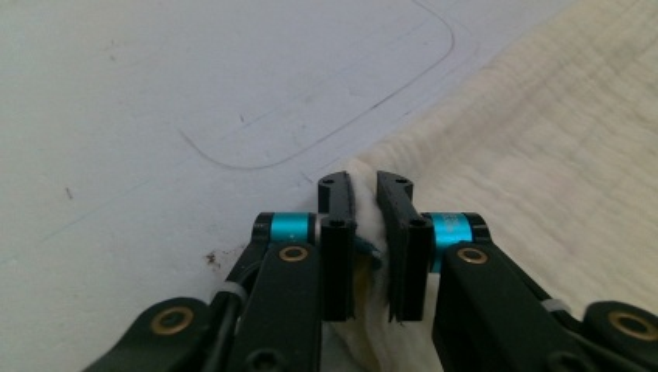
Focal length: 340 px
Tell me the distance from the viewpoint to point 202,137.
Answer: roughly 0.13 meters
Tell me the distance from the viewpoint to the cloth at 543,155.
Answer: roughly 0.12 meters
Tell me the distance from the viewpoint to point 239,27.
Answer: roughly 0.17 meters
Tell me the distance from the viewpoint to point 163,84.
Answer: roughly 0.15 meters
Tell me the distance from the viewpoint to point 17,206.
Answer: roughly 0.11 meters
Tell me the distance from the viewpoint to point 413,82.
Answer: roughly 0.15 meters
